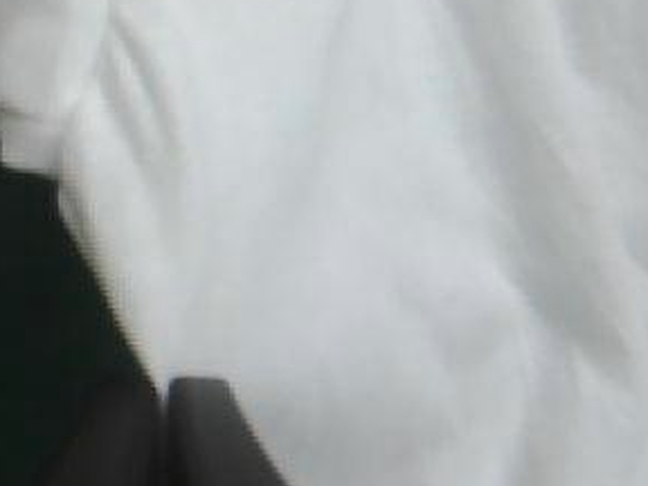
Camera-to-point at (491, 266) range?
211 millimetres
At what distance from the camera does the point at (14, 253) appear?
198 millimetres
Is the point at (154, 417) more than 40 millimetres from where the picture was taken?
yes
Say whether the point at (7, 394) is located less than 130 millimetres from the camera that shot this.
no
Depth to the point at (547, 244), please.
215 millimetres
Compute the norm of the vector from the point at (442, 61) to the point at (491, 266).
39 millimetres
